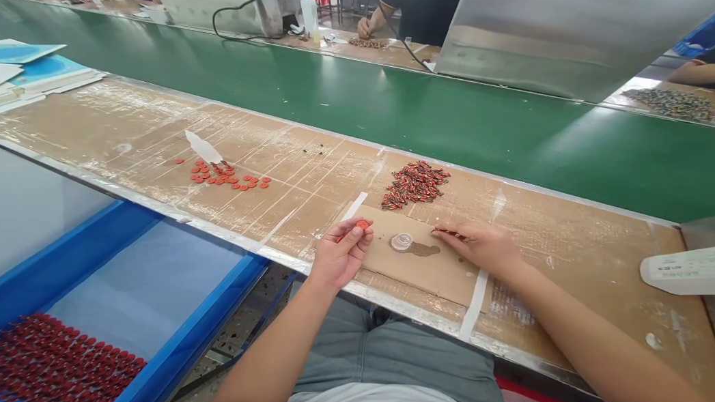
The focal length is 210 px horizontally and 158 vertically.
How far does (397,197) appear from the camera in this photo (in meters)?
0.451

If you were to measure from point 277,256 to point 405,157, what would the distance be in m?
0.405

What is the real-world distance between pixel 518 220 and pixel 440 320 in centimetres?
29.8

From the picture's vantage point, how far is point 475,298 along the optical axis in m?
0.329

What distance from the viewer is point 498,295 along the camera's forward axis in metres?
0.338

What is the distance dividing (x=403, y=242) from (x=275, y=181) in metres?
0.323

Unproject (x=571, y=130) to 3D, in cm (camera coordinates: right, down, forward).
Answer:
(68.3, -29.9, 67.8)

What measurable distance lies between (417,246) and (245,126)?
0.608 m

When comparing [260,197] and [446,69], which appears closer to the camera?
[260,197]

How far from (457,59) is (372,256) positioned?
0.953 m

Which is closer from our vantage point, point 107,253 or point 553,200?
point 553,200

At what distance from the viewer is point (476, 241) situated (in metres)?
0.308

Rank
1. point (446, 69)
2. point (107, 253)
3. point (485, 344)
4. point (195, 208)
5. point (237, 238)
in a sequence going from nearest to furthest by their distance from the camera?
point (485, 344) → point (237, 238) → point (195, 208) → point (107, 253) → point (446, 69)

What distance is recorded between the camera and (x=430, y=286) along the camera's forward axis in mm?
337

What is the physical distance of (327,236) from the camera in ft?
1.126

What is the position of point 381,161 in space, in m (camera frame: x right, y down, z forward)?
(0.058, -0.125, 0.518)

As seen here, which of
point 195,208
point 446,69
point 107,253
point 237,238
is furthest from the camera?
point 446,69

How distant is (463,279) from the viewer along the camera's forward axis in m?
0.346

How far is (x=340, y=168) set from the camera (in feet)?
1.661

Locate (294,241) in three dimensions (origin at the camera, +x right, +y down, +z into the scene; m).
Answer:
(-0.115, 0.100, 0.393)

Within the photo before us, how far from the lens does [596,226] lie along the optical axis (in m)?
0.428

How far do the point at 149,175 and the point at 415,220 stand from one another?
23.98 inches

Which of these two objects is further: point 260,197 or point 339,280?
point 260,197
